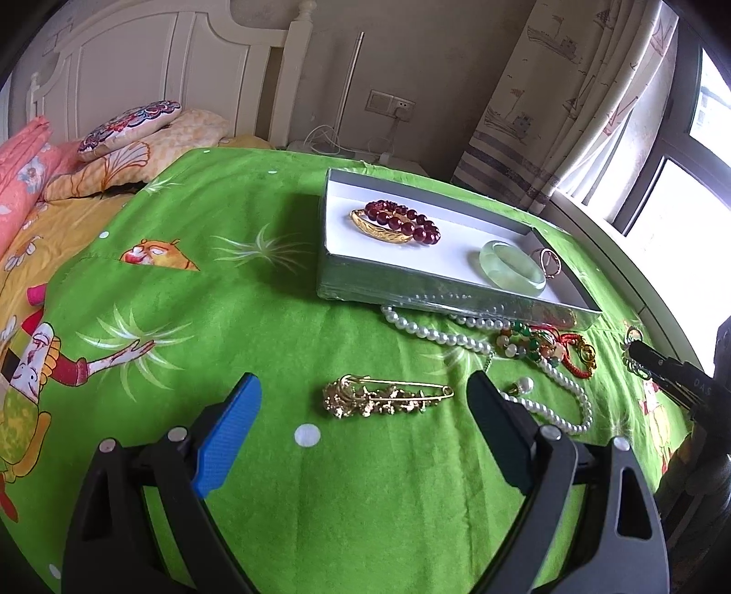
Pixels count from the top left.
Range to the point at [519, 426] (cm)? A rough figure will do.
That's 7 cm.

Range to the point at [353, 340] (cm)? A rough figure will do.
That's 17 cm.

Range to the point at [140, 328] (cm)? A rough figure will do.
That's 13 cm.

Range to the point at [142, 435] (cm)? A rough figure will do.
That's 9 cm.

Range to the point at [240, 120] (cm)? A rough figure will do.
That's 80 cm.

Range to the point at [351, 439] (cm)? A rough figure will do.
That's 13 cm.

